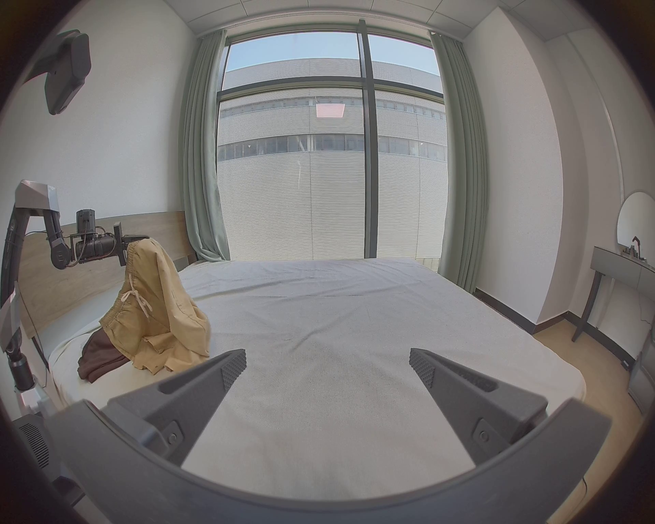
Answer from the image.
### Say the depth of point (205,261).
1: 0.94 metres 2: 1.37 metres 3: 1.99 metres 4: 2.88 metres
2

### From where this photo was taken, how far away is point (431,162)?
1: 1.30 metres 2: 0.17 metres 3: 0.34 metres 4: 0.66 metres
1

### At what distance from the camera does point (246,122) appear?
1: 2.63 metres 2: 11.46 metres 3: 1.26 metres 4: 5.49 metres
3

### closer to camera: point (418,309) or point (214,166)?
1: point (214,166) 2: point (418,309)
2

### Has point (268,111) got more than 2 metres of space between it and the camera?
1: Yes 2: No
2

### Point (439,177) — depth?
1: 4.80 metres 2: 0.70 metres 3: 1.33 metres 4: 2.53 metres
3

